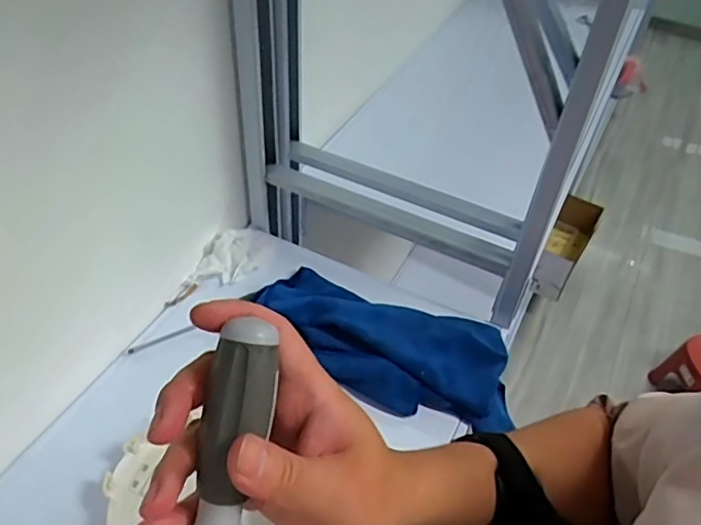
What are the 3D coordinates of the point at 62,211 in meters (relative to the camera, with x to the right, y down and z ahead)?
(-0.329, -0.058, 0.700)

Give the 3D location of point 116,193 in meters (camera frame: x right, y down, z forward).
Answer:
(-0.272, -0.081, 0.714)

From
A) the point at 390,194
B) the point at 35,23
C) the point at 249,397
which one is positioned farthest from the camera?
the point at 390,194

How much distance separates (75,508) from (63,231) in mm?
302

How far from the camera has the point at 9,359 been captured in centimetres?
71.3

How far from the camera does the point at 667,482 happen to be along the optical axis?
28.2cm

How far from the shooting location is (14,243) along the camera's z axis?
2.267 feet

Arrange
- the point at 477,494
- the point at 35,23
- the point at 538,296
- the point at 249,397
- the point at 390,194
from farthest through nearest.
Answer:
the point at 538,296, the point at 390,194, the point at 35,23, the point at 477,494, the point at 249,397

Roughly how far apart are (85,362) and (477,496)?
0.557m

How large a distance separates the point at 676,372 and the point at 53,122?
5.957 ft

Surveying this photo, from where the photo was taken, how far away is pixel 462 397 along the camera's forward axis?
2.294ft

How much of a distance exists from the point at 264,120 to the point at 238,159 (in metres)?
0.067

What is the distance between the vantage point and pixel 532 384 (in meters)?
2.046

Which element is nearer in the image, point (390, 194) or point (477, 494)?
point (477, 494)

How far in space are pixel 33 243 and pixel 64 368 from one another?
15.7 cm

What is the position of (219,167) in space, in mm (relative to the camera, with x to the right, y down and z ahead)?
(-178, -129, 830)

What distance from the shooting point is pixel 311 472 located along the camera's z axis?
27.1 centimetres

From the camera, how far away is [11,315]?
708mm

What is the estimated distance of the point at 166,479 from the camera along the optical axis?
267mm

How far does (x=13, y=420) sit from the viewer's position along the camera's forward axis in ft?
2.361

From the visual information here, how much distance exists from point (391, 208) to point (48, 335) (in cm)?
45.6

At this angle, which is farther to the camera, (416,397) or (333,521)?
(416,397)

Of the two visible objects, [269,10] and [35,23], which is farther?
[269,10]
